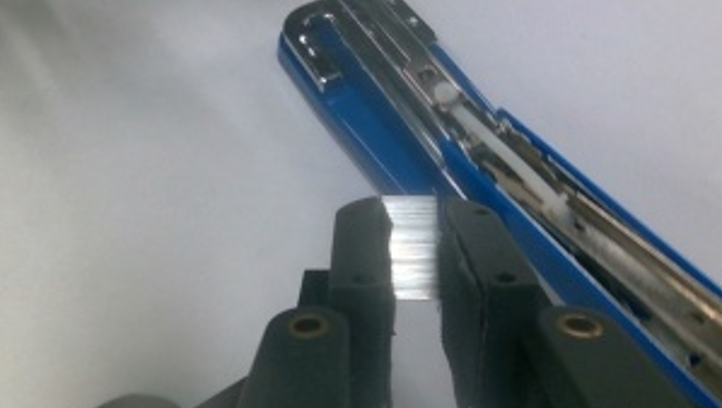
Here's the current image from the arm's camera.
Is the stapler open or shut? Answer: It is open.
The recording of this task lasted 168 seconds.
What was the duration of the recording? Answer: 168 seconds.
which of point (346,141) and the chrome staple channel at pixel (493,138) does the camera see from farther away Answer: point (346,141)
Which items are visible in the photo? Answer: A stapler, a strip of staples and a pair of gripper jaws are visible above a pale surface.
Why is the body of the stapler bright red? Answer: It is blue, not red.
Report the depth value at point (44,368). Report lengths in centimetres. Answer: 15.6
